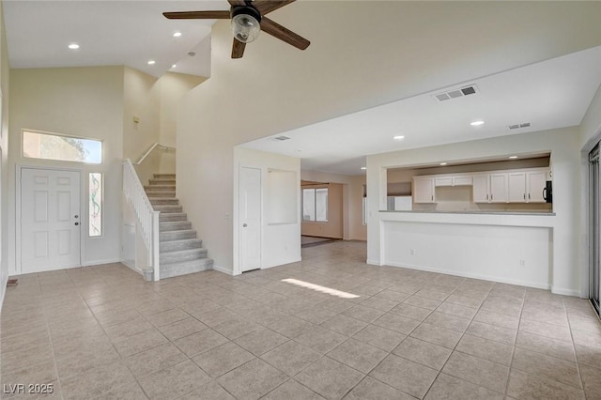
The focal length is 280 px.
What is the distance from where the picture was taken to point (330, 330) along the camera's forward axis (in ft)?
10.1

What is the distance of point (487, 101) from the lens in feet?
10.4

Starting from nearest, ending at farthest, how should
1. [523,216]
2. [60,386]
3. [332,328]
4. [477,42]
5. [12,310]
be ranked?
1. [60,386]
2. [477,42]
3. [332,328]
4. [12,310]
5. [523,216]

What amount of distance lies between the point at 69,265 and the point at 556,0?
8.66 metres

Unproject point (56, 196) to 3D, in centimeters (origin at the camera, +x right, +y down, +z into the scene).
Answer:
(-527, -7, 604)

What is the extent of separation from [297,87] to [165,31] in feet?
11.6

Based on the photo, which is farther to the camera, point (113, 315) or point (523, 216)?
point (523, 216)

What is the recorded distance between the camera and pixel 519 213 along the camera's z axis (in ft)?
15.2

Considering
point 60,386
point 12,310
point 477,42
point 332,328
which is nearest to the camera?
point 60,386

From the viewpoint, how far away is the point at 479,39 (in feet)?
8.52

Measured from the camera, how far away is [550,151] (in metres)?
4.36

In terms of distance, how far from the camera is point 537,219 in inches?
175

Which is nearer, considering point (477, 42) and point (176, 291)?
point (477, 42)

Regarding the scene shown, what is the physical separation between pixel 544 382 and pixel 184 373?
2882mm

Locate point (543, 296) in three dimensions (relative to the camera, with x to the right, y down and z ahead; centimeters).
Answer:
(361, 143, 415)

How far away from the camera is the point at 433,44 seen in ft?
9.50

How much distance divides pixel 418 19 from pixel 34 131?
742cm

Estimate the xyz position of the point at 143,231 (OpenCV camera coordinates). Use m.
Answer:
(-3.08, 0.62, 5.46)

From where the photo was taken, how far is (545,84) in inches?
107

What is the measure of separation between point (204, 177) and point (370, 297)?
14.3ft

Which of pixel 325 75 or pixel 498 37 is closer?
pixel 498 37

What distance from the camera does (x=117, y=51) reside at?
6.15 metres

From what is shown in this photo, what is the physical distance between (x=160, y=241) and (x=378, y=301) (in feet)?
14.8
